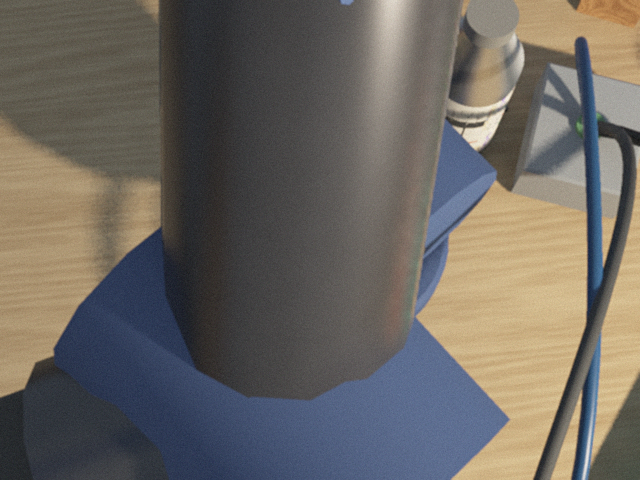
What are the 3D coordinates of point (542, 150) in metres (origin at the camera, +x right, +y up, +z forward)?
(0.147, 0.059, 0.688)

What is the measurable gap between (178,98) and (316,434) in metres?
0.10

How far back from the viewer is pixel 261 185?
24.6 centimetres

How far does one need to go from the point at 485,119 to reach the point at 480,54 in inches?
2.68

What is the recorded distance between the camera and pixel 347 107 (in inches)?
9.27

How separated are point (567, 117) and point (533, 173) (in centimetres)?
4.7

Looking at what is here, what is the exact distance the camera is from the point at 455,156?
52.0 centimetres

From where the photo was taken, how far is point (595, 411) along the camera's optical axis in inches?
19.58

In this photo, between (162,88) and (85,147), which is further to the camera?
(85,147)

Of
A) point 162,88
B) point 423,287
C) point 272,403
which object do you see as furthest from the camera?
point 423,287

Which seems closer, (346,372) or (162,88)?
(162,88)

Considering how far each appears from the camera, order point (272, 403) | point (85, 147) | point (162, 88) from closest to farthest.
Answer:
point (162, 88) → point (272, 403) → point (85, 147)

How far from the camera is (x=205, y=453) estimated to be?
28.7cm

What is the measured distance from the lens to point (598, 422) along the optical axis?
26.85 inches

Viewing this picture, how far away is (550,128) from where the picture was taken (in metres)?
0.69

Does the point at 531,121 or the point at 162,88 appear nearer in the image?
the point at 162,88

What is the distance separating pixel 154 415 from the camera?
0.29m

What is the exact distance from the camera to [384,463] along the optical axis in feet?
0.91

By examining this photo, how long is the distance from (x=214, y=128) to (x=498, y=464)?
48.2 centimetres

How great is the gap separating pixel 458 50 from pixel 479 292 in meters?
0.18

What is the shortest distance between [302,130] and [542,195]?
50.3cm

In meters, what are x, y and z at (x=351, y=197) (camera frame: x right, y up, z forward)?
(0.008, 0.010, 0.250)

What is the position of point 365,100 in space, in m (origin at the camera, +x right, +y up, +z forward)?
(0.010, 0.032, 0.237)
